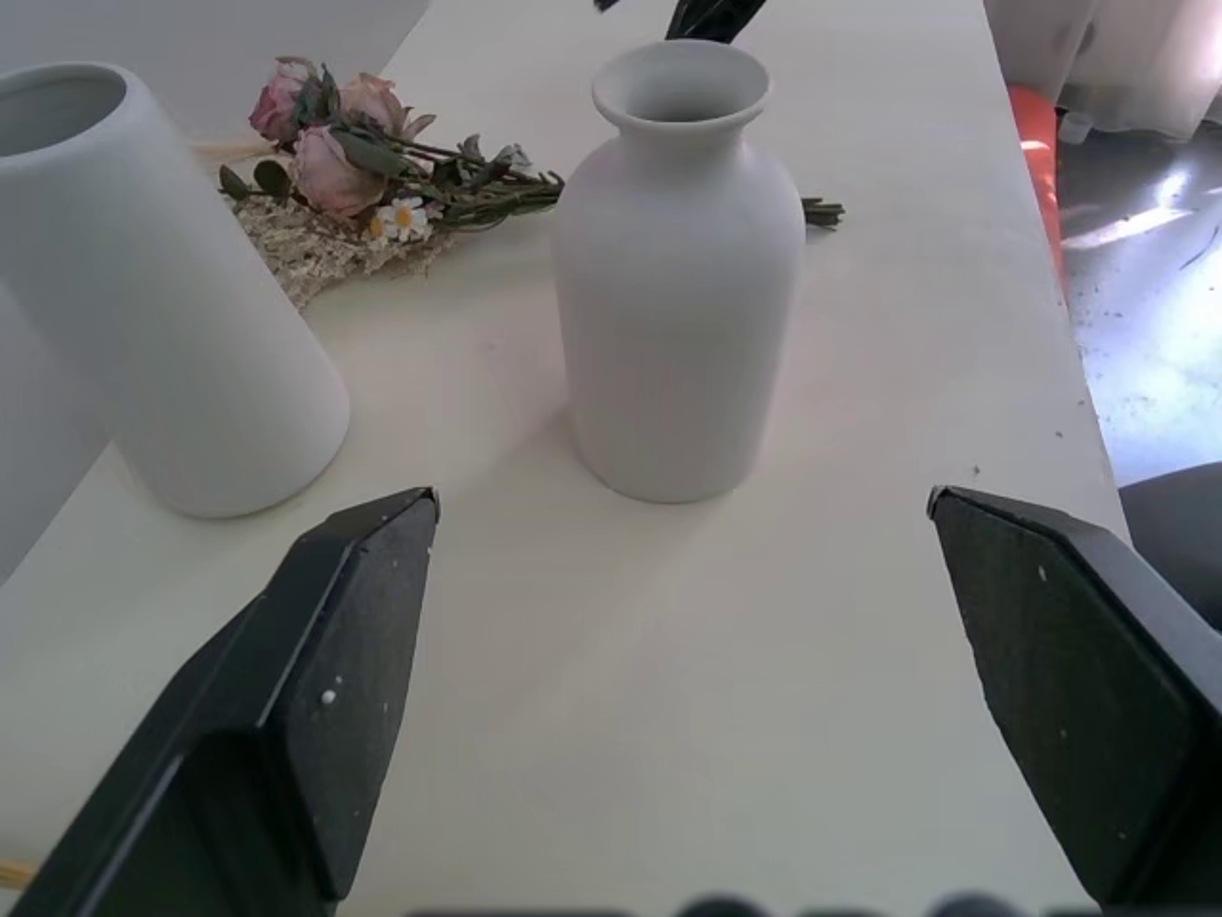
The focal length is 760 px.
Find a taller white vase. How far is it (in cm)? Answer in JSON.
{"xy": [153, 287], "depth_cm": 21.0}
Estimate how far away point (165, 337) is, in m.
0.219
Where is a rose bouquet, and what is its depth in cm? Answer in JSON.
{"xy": [373, 172], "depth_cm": 32.1}
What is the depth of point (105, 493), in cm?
28.7
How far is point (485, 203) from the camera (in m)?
0.345
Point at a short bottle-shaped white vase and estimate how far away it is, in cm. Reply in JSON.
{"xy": [678, 287], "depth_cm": 19.9}
